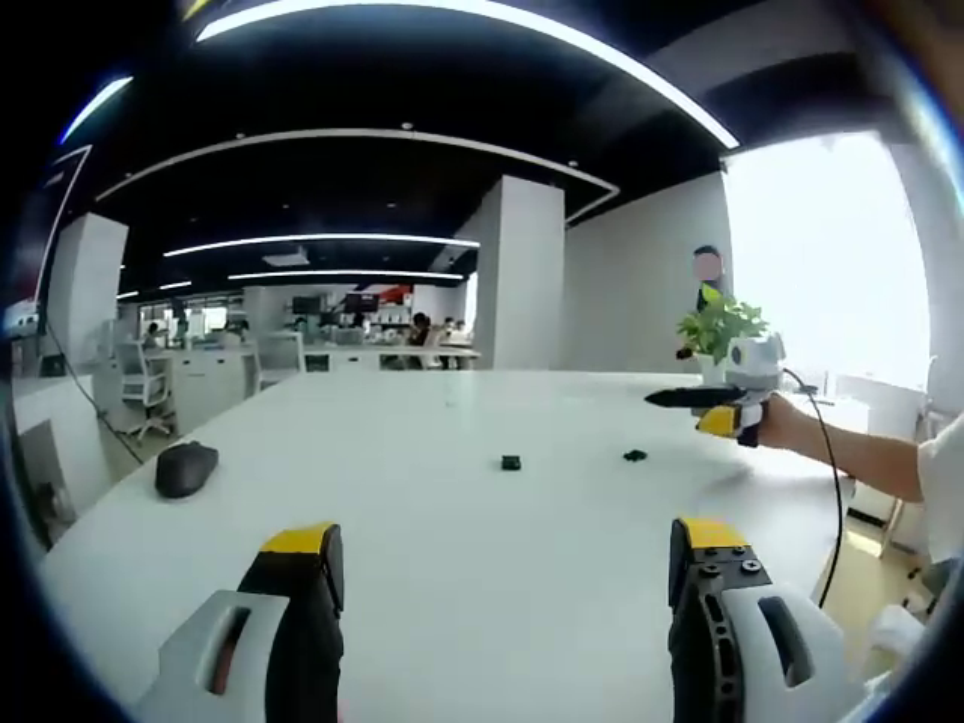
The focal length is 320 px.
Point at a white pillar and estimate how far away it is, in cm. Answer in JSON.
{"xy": [517, 225], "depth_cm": 283.3}
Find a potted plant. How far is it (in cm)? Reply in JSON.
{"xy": [708, 330], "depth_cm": 90.0}
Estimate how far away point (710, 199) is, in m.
1.967
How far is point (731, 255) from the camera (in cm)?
189.0
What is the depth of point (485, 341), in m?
3.025
